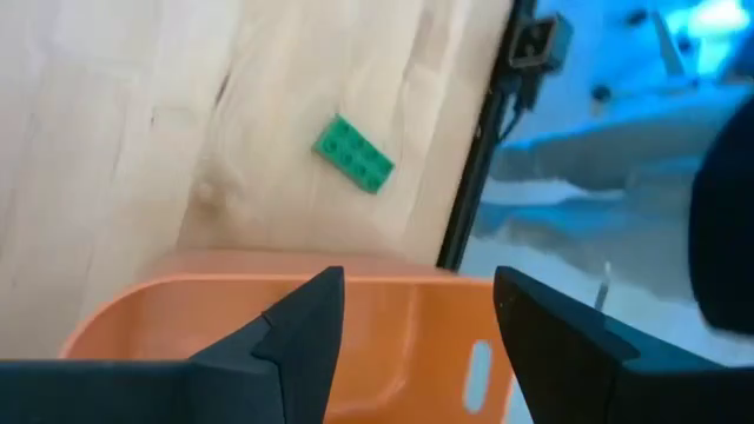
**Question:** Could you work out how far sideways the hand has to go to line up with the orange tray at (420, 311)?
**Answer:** 2.9 centimetres to the right

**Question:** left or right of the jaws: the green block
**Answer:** left

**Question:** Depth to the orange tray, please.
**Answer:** 39.1 centimetres

